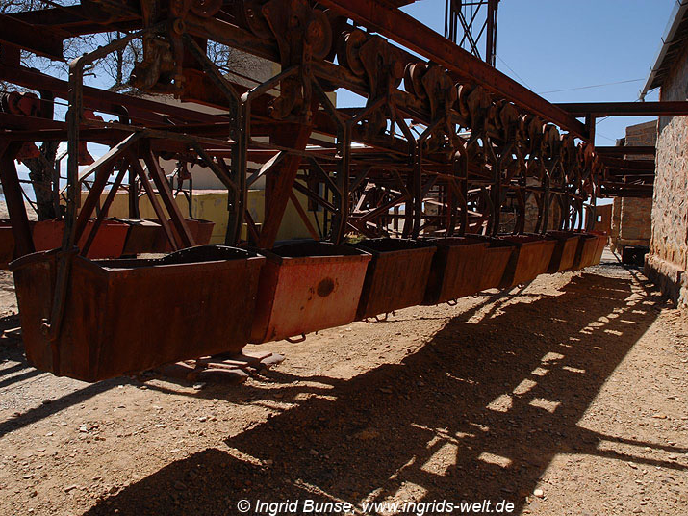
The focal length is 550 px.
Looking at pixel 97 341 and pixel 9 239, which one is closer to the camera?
pixel 97 341

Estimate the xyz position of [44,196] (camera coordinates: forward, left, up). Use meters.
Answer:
(10.17, 5.52, 1.13)

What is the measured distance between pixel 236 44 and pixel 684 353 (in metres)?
5.63

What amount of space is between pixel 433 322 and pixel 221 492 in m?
4.70

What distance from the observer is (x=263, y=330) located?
3.09m

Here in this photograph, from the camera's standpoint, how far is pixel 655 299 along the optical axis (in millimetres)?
9618

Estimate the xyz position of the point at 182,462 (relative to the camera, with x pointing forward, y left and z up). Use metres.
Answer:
(3.35, 0.98, -1.24)

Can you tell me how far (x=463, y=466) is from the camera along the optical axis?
3379 millimetres

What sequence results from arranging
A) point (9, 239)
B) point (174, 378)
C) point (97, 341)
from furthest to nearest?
point (9, 239)
point (174, 378)
point (97, 341)

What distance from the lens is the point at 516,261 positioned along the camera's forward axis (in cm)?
625

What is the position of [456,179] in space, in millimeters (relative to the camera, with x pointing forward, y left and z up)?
(5652, -1143, 797)

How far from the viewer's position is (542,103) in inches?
320

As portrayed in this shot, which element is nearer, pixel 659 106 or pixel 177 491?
pixel 177 491

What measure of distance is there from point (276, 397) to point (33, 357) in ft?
7.47

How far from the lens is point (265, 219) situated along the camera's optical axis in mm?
4028

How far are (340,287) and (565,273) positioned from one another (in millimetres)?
11230

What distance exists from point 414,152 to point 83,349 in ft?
10.9

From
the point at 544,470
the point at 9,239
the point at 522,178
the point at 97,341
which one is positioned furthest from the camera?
the point at 522,178

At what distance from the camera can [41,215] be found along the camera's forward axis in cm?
900

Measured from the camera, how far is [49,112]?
5.52m

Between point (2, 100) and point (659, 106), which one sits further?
point (659, 106)

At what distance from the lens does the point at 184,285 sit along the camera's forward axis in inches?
101

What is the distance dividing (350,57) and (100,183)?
2068 millimetres
